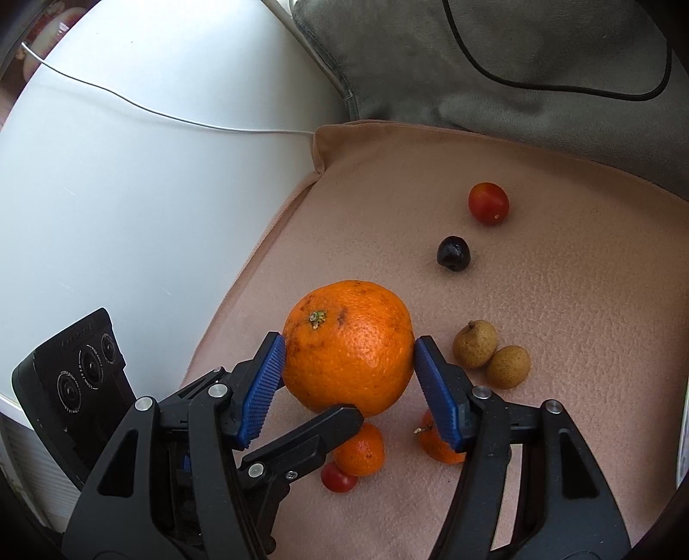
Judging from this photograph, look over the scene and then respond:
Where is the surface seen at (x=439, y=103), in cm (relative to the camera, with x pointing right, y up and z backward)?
(9.4, 17.1, -21.8)

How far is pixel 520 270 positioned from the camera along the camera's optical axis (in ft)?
0.502

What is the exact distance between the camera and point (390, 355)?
10.9 cm

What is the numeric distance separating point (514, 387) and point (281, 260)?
0.821 ft

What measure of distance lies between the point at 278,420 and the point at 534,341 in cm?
20.6

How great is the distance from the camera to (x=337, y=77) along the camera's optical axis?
0.256 meters

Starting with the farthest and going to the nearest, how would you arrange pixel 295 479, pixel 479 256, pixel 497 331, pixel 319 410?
pixel 479 256 → pixel 497 331 → pixel 319 410 → pixel 295 479

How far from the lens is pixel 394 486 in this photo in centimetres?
13.0

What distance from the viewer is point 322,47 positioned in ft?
0.708

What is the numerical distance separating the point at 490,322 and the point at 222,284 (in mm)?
286

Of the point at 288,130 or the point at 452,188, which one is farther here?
the point at 288,130

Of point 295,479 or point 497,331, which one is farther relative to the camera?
point 497,331

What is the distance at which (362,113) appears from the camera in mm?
271

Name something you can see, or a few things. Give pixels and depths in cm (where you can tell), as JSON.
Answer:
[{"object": "large orange", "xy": [348, 344], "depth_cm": 10.8}, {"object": "pink cloth", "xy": [560, 279], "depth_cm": 13.4}, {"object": "red cherry tomato", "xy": [336, 477], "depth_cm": 13.6}, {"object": "dark cherry", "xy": [452, 254], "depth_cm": 17.0}, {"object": "grey cushion", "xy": [516, 51]}]

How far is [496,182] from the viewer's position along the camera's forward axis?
0.187m

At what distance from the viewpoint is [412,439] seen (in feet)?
0.468

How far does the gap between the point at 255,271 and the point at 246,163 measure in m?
0.128

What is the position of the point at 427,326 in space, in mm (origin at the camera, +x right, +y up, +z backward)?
(56, -38, -175)
